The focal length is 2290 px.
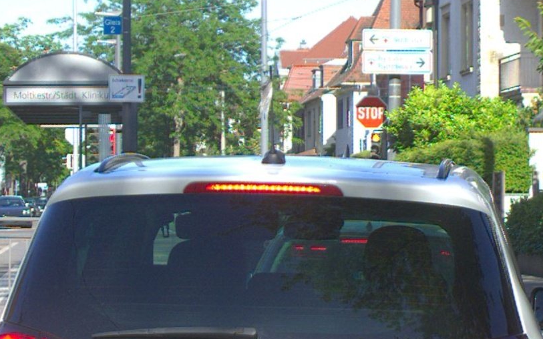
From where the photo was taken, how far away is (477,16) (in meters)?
71.6

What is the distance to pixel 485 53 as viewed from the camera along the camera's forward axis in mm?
70443

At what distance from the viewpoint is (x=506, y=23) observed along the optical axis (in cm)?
6708

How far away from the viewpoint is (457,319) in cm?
631

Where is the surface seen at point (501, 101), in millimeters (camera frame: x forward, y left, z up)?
(59712, -5976, 1742)

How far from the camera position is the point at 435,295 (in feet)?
20.8

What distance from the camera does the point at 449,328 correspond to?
6.25m

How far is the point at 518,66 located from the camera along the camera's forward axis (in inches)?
2640

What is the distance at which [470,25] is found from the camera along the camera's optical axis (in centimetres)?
7426

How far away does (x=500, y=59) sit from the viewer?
2651 inches
